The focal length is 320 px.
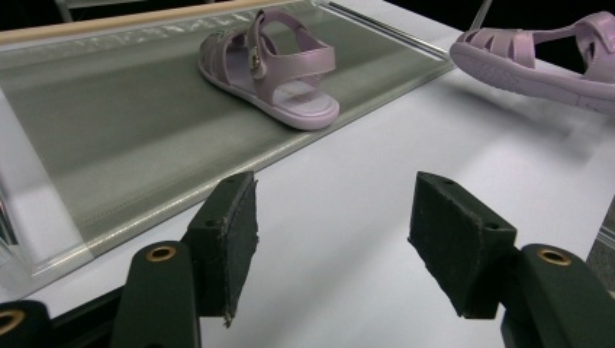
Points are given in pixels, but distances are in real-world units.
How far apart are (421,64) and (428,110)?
101 millimetres

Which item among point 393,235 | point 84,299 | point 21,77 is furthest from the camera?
point 21,77

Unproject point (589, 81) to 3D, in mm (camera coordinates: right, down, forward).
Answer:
(239, -78, 265)

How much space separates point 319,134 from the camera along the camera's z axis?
26.6 cm

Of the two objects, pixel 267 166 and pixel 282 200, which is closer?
pixel 282 200

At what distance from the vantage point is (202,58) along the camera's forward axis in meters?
0.309

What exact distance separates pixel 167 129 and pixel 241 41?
111 mm

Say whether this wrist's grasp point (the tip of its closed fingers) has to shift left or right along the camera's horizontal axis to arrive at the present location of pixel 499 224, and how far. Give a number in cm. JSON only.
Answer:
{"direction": "right", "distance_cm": 3.5}

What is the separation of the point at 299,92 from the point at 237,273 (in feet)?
0.710

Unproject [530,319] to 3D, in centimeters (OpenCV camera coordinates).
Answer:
(4.5, 2.9, 6.3)

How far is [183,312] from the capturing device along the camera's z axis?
0.053 m

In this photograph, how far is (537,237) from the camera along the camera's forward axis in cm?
21.9

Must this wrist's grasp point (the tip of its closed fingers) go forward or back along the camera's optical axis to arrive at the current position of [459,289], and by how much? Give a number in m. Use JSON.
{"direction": "back", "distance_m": 0.034}

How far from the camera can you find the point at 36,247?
0.172 metres

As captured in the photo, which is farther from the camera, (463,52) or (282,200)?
(463,52)

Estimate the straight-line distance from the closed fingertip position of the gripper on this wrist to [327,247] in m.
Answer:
0.090

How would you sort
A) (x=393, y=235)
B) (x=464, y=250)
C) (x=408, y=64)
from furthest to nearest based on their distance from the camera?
(x=408, y=64) → (x=393, y=235) → (x=464, y=250)

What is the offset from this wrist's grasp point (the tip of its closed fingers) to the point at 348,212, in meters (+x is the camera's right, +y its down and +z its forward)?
(0.019, 0.019, 0.103)

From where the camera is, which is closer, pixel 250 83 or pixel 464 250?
pixel 464 250

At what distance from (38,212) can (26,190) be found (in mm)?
23

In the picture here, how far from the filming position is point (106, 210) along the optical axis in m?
0.193

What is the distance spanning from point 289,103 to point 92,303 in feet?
0.708

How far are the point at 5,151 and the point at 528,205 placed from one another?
38.4 centimetres

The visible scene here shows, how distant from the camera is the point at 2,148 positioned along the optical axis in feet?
0.723

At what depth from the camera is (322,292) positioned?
0.572 feet

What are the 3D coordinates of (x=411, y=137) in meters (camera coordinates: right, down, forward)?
(0.094, -0.034, 0.286)

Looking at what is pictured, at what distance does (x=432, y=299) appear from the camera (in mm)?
179
